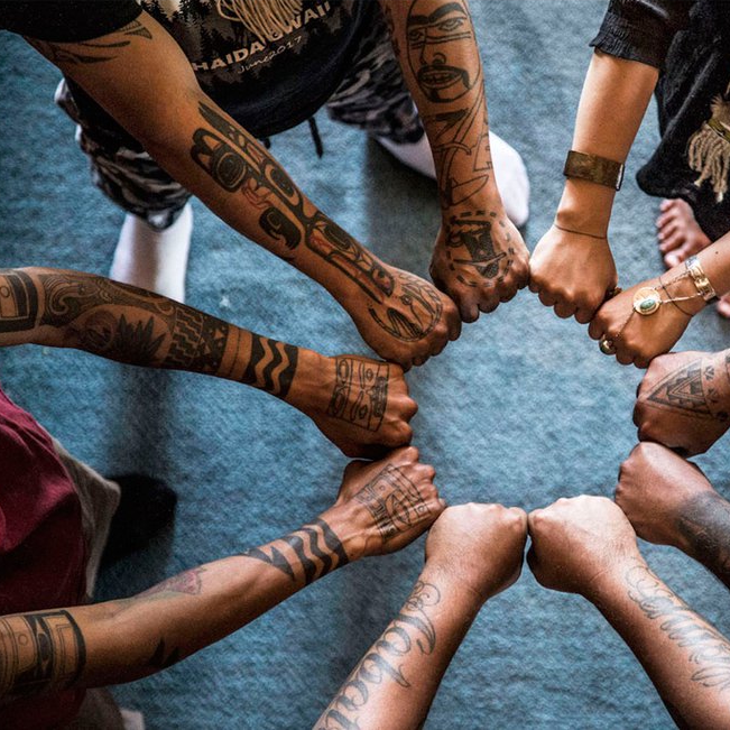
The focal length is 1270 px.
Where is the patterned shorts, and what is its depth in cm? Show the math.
Location: (347, 105)
Edges: (94, 176), (404, 85)
Span in the image = √((404 - 94)² + (176 - 85)²) = 323 px
Physical span ≈ 38.0 cm
Depth = focal length × physical span / span in the image = 1270 × 38.0 / 323 = 149.4 cm
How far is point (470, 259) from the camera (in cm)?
148.5
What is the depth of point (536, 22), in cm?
186.0
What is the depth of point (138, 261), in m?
1.676
